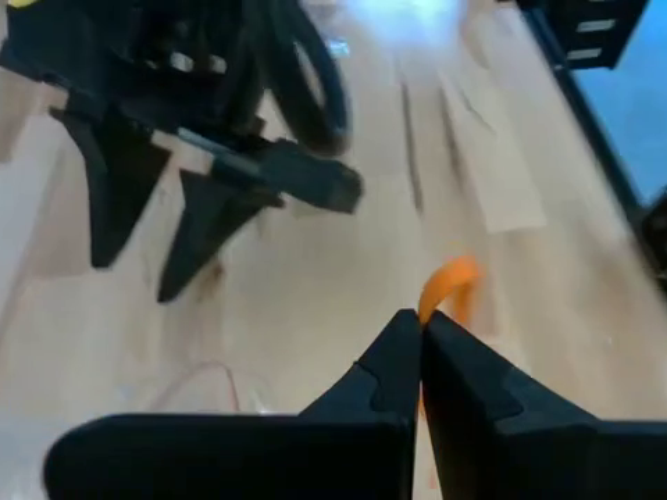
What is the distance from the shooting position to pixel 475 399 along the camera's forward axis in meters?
0.062

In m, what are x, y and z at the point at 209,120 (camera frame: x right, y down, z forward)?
(-0.055, -0.058, 0.208)

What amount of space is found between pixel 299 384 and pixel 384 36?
33.1 cm

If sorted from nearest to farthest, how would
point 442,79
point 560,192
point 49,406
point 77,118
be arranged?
point 77,118 < point 49,406 < point 560,192 < point 442,79

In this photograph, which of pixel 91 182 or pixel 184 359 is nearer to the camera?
pixel 91 182

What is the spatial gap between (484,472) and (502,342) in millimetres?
216

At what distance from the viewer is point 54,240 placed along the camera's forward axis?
335 mm

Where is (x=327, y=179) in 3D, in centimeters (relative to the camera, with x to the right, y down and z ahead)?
(-0.2, -2.9, 18.7)

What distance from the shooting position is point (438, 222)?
1.008ft

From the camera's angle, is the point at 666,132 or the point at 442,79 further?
the point at 666,132

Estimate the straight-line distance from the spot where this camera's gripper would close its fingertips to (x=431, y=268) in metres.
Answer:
0.187

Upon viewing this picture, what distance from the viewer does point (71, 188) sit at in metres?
0.360

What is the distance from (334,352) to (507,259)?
0.128 metres

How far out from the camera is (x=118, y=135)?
0.235 meters

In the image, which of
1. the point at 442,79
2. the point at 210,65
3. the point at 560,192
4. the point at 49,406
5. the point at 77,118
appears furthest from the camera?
the point at 442,79

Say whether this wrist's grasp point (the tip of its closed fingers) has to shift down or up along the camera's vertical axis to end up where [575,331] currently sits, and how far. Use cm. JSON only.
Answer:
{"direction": "down", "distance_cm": 2.9}

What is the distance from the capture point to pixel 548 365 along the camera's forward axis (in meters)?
0.247

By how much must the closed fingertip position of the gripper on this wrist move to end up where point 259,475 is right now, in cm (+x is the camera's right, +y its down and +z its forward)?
(-2.7, -0.2, -7.2)

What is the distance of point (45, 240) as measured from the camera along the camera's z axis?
336 mm

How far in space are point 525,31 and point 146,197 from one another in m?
0.370

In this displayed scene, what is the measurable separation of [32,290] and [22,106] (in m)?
0.197

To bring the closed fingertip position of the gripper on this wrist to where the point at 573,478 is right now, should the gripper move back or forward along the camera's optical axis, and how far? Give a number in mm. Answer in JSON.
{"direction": "back", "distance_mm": 71}

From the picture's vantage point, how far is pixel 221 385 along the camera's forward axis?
265 mm

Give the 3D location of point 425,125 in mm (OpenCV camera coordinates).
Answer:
(75, -100, 358)

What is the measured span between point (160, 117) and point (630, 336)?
280mm

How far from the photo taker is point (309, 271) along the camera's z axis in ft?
0.980
